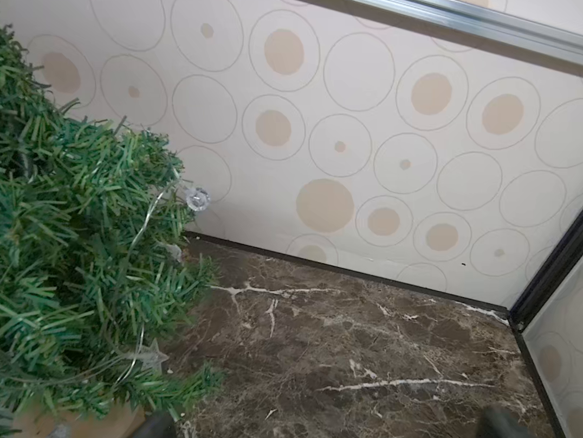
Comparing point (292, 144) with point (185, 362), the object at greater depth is point (292, 144).
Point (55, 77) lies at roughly sixty-one centimetres from the camera.
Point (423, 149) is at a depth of fifty-seven centimetres.
